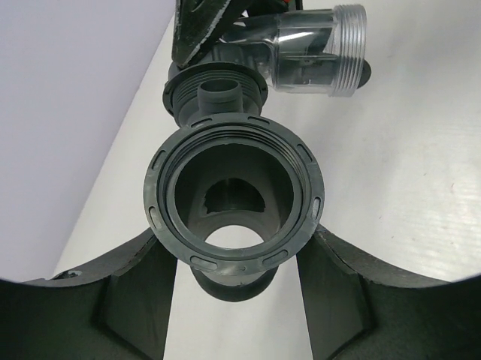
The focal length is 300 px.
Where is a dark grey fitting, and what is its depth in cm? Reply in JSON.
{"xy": [231, 168], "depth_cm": 14.8}
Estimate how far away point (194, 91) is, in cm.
17.6
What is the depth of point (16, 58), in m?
0.524
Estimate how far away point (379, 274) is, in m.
0.074
